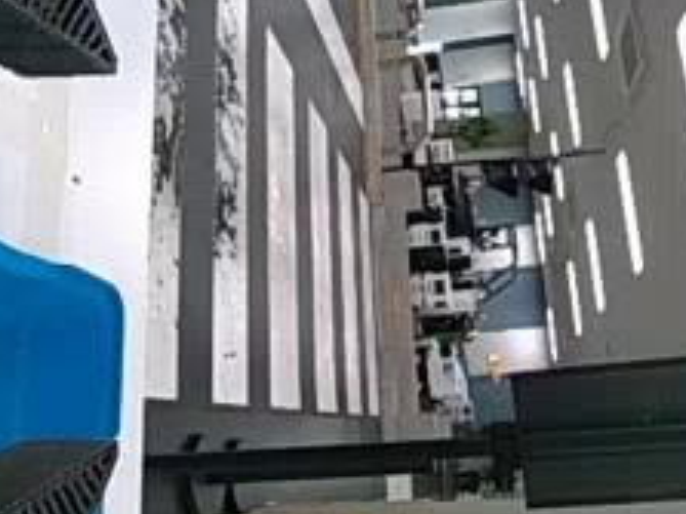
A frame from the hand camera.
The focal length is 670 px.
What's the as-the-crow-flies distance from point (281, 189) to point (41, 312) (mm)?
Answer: 3474 mm
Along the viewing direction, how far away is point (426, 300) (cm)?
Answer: 931.2 cm
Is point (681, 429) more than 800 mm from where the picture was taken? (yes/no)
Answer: Yes
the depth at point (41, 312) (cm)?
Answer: 51.9 cm
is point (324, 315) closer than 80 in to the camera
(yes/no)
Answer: No
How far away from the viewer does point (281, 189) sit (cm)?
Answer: 396.3 cm
